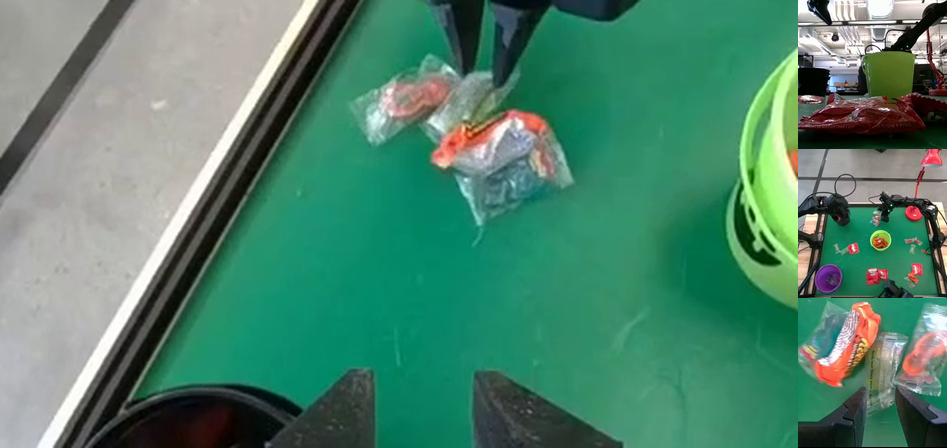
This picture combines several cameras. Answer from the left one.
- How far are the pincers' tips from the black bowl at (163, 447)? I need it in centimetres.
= 27.6
